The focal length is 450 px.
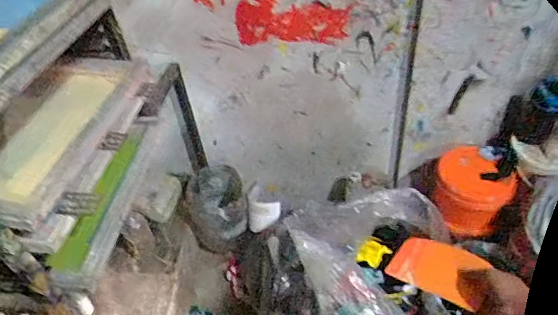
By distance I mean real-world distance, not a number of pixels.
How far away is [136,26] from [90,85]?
45.6 cm

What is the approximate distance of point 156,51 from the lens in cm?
148.3

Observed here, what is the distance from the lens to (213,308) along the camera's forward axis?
167.1 cm

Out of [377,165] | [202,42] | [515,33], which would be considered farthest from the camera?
[377,165]

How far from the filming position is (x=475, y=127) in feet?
4.532

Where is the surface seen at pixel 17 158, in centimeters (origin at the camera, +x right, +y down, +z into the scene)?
(-52.4, 0.2, 90.8)

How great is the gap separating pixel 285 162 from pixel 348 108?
0.352 metres

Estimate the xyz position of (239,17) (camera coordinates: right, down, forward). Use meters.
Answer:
(-0.122, -0.431, 1.394)

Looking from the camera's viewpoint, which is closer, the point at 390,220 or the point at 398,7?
the point at 398,7

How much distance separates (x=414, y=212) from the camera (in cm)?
132.9

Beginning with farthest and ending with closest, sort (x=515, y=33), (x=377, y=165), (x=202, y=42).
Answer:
(x=377, y=165), (x=202, y=42), (x=515, y=33)

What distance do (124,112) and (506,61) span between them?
0.978 metres

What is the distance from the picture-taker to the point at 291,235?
1358 mm

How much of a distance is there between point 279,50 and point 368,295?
0.784 meters

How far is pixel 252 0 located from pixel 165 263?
0.990m

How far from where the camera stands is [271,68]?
1490mm

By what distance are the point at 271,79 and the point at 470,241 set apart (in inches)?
31.37

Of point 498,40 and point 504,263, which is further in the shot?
point 504,263

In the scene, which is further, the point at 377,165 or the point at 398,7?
the point at 377,165

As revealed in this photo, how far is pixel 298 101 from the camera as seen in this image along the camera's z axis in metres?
1.531

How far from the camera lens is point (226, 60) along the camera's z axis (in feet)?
4.929

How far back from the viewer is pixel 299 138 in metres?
1.645

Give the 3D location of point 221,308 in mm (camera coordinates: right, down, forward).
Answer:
(-212, 559, 1683)
